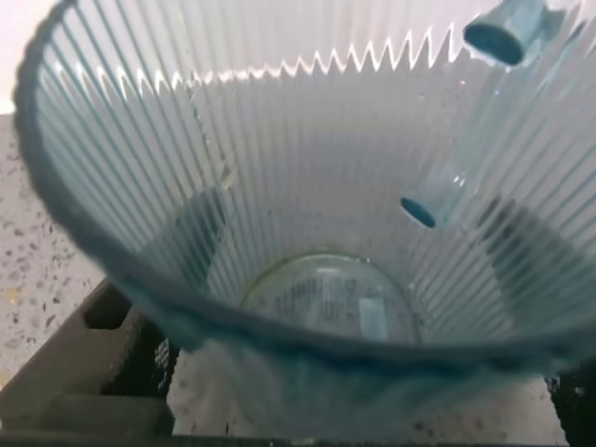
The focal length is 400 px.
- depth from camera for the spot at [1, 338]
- 13.6 cm
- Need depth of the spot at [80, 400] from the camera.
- 6.4 cm
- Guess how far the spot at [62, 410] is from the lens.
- 6.3 cm
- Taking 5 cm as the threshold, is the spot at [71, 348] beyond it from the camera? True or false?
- true
